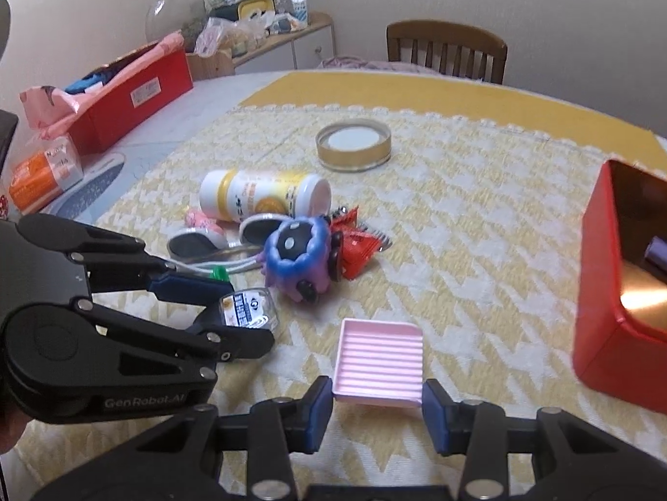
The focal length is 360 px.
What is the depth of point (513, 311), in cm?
22.5
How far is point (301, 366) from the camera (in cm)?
20.6
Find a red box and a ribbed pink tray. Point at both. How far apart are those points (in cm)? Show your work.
Red box: at (639, 354), depth ~ 14.9 cm
Ribbed pink tray: at (380, 354), depth ~ 16.4 cm
Difference in the image plane ~ 13.3 cm
Depth difference = 16.4 - 14.9 = 1.5 cm
Straight-line distance = sqrt(difference in the image plane**2 + depth difference**2) = sqrt(13.3**2 + 1.5**2) = 13.4 cm
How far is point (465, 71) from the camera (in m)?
0.972
